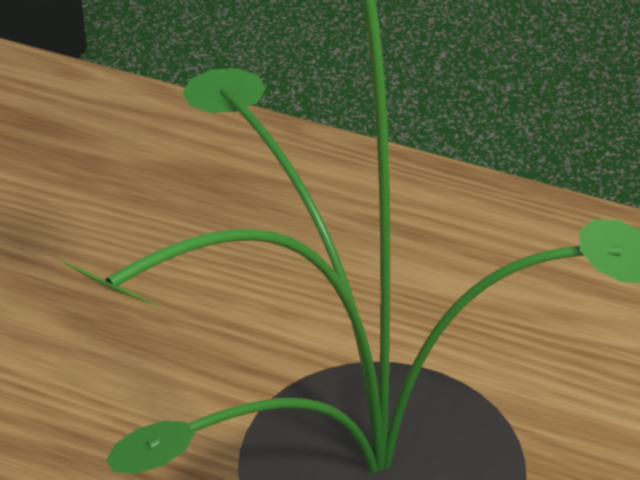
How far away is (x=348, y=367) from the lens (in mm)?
716

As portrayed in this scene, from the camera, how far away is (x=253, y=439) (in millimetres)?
683

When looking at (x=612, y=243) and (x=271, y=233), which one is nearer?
(x=271, y=233)

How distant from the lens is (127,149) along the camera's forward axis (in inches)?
40.09

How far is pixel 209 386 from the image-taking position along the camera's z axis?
86.0 cm

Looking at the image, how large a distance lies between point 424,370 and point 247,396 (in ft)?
0.546

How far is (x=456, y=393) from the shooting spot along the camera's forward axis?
0.705m

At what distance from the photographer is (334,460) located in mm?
675

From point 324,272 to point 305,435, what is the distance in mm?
144

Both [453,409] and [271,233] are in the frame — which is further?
[453,409]

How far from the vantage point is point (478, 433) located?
687 millimetres

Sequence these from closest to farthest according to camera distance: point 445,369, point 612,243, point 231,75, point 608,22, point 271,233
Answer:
point 271,233 → point 612,243 → point 231,75 → point 445,369 → point 608,22

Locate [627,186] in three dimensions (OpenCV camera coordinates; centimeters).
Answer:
(38.3, -6.7, 194.9)

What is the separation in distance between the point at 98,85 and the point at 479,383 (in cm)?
36.8

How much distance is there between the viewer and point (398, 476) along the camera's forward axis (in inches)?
26.30

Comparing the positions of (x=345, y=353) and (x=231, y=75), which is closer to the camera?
(x=231, y=75)

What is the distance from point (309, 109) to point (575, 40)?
1.334 ft

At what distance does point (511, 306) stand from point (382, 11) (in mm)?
1384

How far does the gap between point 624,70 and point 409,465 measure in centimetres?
154.8

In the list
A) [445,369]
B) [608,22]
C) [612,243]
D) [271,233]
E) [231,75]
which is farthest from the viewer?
[608,22]

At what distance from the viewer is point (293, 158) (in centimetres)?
101.2

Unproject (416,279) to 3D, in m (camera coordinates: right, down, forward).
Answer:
(0.057, 0.023, 0.926)

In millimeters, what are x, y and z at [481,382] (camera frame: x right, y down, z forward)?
(89, 79, 863)
